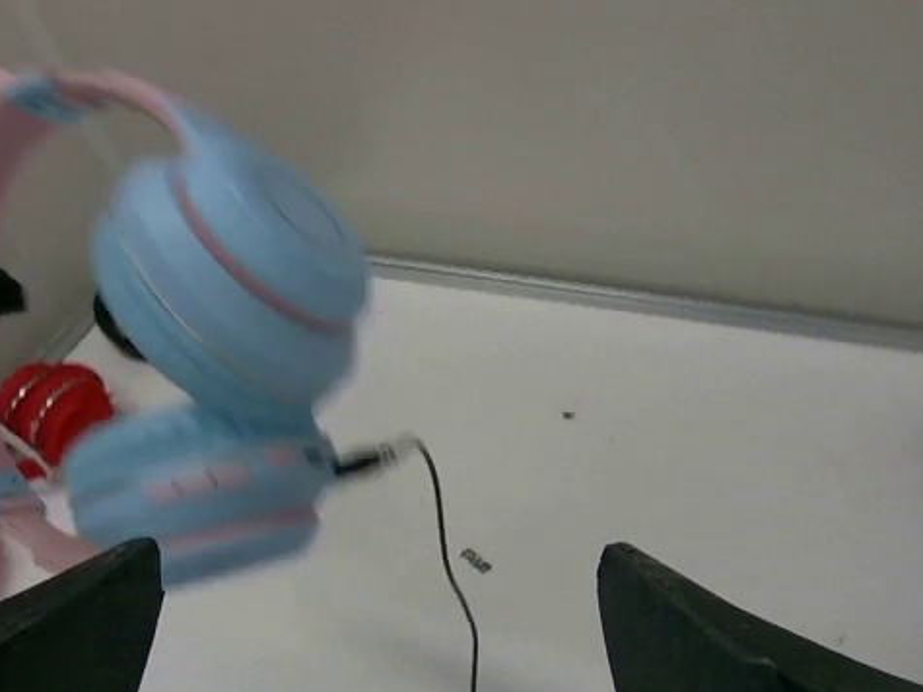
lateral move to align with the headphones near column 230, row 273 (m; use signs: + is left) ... +0.046
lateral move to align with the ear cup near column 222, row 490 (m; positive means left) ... +0.052
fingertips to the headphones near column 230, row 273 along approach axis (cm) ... 10.3
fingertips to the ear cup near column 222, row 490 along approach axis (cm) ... 6.4
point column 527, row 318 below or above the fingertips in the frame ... above
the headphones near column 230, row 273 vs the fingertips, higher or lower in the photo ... higher
